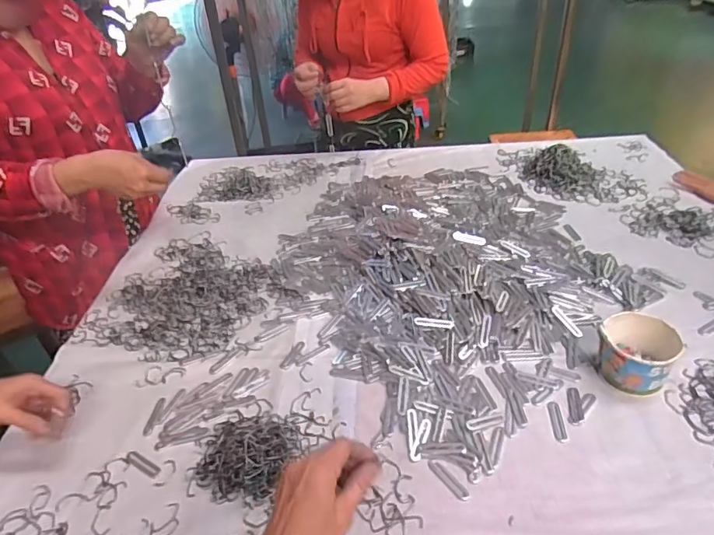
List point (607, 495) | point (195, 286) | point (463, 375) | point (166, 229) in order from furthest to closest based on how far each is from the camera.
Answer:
point (166, 229) → point (195, 286) → point (463, 375) → point (607, 495)

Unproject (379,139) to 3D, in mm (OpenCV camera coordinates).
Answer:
(66, -367, 1428)

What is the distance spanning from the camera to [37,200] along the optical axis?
761 millimetres

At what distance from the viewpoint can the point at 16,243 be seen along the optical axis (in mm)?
942

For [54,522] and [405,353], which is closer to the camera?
[54,522]

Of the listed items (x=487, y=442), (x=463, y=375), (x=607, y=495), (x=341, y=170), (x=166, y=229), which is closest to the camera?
(x=607, y=495)

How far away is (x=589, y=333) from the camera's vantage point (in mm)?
742

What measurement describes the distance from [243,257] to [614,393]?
2.246ft

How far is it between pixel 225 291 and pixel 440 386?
0.427m

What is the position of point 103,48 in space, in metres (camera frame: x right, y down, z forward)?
(-0.533, -0.461, 1.047)

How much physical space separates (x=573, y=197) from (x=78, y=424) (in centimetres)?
101.2

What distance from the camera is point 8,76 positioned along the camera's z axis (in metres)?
0.814

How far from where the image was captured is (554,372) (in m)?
0.696

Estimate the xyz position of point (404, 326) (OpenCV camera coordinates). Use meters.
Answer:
(0.073, 0.092, 0.777)

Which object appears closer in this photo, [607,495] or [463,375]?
[607,495]

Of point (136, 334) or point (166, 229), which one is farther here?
point (166, 229)

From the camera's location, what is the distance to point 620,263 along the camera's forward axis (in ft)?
2.950

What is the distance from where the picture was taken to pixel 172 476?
2.016 ft

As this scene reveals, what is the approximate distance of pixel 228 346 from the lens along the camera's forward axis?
787mm

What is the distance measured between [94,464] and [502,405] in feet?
1.734

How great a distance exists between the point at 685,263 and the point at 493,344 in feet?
1.329

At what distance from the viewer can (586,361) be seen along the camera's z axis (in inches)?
27.74

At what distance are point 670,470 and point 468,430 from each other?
0.224 m
